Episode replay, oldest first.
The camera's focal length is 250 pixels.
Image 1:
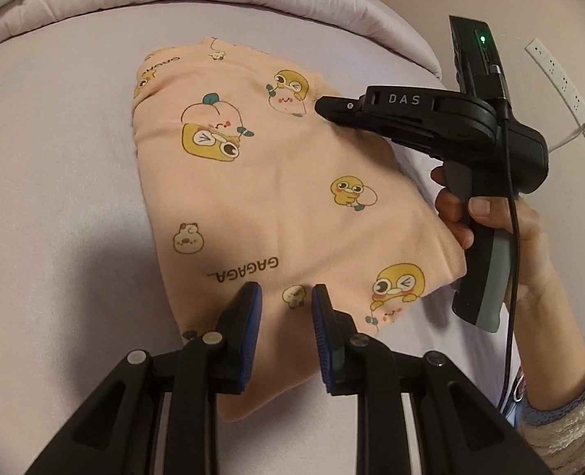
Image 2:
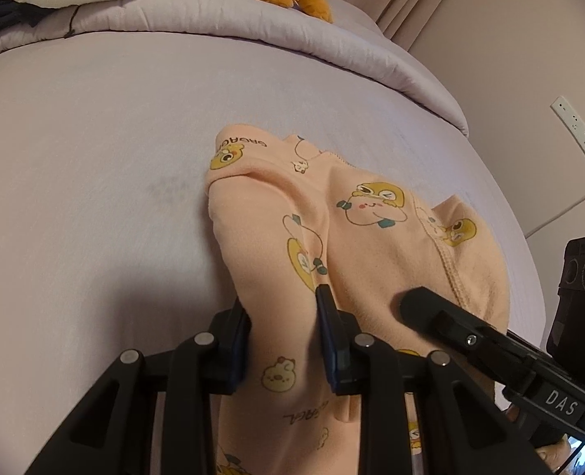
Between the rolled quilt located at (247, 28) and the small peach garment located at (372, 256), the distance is 434 millimetres.
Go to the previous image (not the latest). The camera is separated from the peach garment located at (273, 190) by 129 millimetres.
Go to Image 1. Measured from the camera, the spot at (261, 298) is 107 millimetres away.
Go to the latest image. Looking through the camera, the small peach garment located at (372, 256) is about 130 millimetres away.
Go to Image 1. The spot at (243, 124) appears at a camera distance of 136 millimetres.
